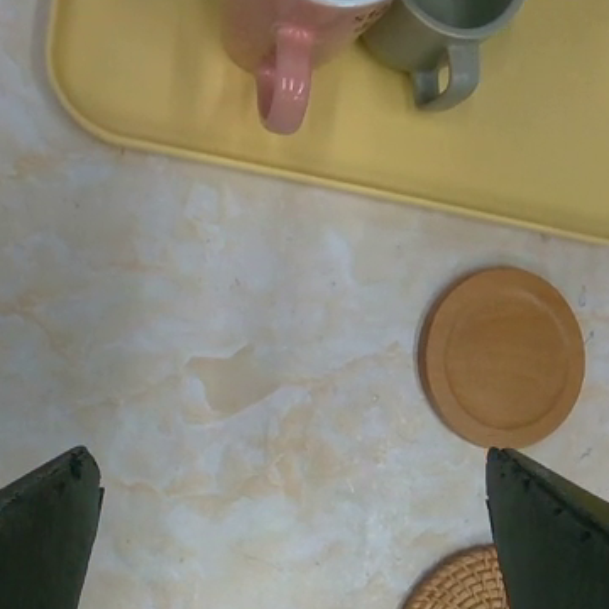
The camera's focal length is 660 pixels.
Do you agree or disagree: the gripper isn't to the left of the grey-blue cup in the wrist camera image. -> disagree
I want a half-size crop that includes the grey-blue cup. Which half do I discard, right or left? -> left
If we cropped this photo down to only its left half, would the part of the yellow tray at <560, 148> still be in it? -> no
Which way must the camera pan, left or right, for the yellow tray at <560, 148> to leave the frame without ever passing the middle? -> left
